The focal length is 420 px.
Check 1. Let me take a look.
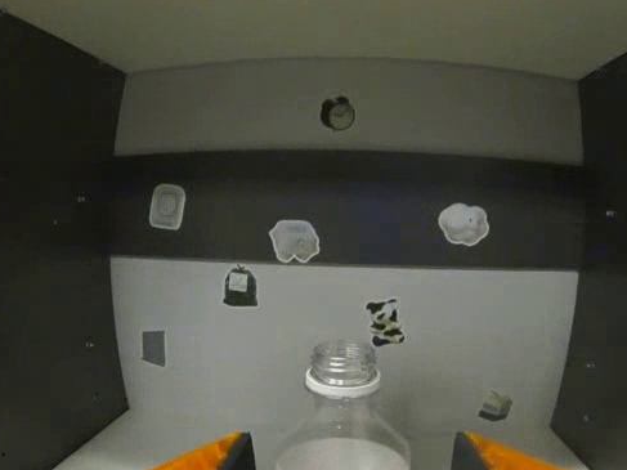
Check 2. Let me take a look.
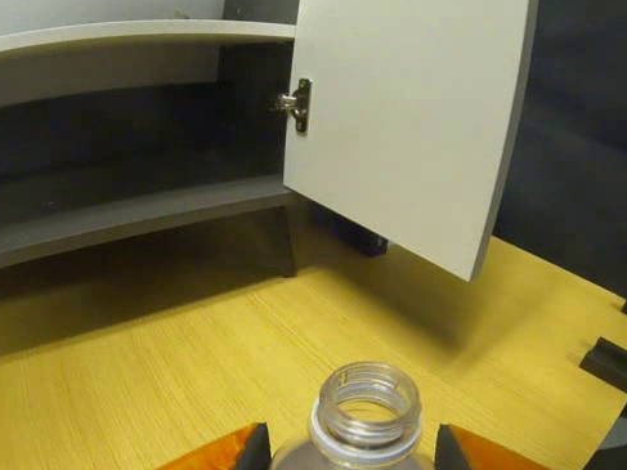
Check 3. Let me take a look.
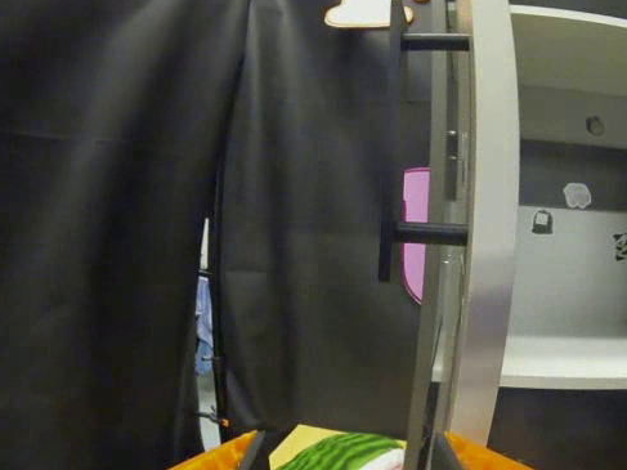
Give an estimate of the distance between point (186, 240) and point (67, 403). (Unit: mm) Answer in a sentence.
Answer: Taking depth into account, point (186, 240) and point (67, 403) are 384 millimetres apart.
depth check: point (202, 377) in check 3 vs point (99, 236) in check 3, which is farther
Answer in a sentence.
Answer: Seen from the camera, of point (202, 377) in check 3 and point (99, 236) in check 3 the further one is point (202, 377) in check 3.
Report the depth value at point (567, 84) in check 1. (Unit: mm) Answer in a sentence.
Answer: From the lens, point (567, 84) in check 1 is about 336 millimetres away.
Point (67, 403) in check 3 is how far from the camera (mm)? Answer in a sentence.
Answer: Point (67, 403) in check 3 appears at a camera distance of 484 millimetres.
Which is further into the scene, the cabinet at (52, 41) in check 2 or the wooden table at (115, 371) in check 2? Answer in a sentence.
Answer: From the camera's viewpoint, the farther of the cabinet at (52, 41) in check 2 and the wooden table at (115, 371) in check 2 is the wooden table.
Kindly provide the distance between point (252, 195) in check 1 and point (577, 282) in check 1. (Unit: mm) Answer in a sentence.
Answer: The vector from point (252, 195) in check 1 to point (577, 282) in check 1 has a length of 326 millimetres.
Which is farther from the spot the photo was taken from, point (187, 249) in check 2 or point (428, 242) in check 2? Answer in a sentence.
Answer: Between point (187, 249) in check 2 and point (428, 242) in check 2, the object deeper in the scene is point (187, 249) in check 2.
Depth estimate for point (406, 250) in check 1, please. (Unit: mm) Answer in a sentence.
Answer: The z-distance from the camera to point (406, 250) in check 1 is 359 millimetres.
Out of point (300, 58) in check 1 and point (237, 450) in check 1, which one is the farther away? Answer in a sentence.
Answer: Of point (300, 58) in check 1 and point (237, 450) in check 1, the camera is farther from point (300, 58) in check 1.
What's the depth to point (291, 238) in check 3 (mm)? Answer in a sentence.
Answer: Point (291, 238) in check 3 sits 809 millimetres from the camera.
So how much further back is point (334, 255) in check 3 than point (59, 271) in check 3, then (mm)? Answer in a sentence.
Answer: Relative to the camera, point (334, 255) in check 3 is deeper than point (59, 271) in check 3 by 294 millimetres.
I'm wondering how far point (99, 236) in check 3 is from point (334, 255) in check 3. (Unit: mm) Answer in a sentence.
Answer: In the real scene, point (334, 255) in check 3 and point (99, 236) in check 3 are separated by 431 millimetres, point to point.
